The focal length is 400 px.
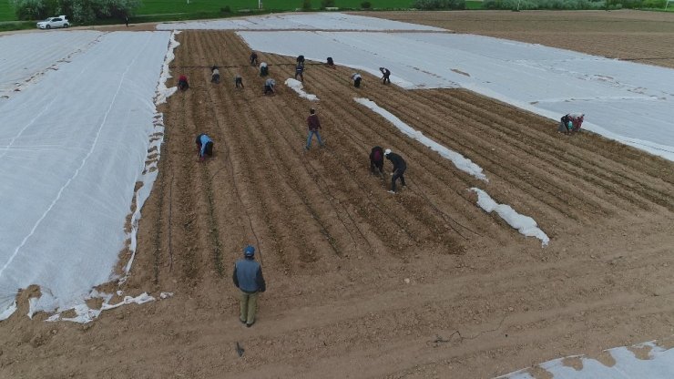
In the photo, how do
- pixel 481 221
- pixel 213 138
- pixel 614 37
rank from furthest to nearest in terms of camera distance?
pixel 614 37, pixel 213 138, pixel 481 221

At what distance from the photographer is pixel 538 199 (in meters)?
10.8

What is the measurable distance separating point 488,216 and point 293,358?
624 centimetres

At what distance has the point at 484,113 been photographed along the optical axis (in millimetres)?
17891

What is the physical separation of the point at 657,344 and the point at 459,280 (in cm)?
321

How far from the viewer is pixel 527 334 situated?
6.74m

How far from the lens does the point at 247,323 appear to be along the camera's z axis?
6758mm

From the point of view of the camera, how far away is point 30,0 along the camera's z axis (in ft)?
153

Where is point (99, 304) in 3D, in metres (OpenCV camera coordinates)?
(-4.11, 1.99, 6.95)

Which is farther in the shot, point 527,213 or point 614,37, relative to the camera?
point 614,37

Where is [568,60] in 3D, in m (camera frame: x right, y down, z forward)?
(16.65, -9.26, 28.84)

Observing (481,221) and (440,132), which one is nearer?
(481,221)

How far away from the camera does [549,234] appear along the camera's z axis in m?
9.42

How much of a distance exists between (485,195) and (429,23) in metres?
50.3

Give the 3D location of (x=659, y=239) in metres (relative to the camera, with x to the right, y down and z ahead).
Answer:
(7.53, 1.16, 9.36)

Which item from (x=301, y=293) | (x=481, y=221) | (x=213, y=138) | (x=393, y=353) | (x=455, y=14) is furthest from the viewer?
(x=455, y=14)

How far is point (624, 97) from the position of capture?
1970 centimetres

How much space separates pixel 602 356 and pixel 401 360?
124 inches

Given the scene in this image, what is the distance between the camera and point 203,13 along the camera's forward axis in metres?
58.5

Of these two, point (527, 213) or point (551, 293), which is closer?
point (551, 293)

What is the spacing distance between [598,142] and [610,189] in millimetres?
4188

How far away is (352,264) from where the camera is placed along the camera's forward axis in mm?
8258

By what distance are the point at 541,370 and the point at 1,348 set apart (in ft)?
26.9
